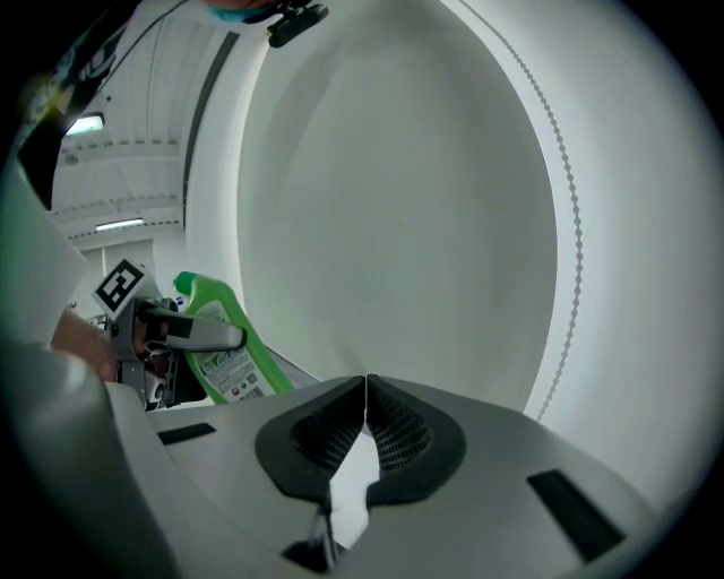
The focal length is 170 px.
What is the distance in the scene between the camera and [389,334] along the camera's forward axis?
23.1 cm

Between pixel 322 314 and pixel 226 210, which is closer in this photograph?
pixel 322 314

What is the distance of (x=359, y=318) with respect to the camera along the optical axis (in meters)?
0.259

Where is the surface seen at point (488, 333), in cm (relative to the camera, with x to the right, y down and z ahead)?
(13.1, 4.6, 15.4)

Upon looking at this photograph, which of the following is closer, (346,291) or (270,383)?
(270,383)

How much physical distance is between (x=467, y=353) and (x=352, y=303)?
0.559 feet

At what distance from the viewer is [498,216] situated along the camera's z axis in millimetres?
129

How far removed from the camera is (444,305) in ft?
0.589

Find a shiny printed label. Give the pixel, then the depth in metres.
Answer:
(225, 368), 0.142 metres

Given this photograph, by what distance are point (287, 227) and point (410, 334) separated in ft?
1.025

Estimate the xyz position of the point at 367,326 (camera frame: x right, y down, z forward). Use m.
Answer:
(0.005, 0.056, 0.253)

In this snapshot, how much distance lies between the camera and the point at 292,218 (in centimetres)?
31.8

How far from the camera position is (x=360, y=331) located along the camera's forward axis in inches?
10.37

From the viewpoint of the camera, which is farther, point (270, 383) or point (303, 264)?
point (303, 264)

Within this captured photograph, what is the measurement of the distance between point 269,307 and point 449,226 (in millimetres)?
473

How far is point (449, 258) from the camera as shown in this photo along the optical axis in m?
0.166

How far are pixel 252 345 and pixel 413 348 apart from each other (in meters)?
0.194

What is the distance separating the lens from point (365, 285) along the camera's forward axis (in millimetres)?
238
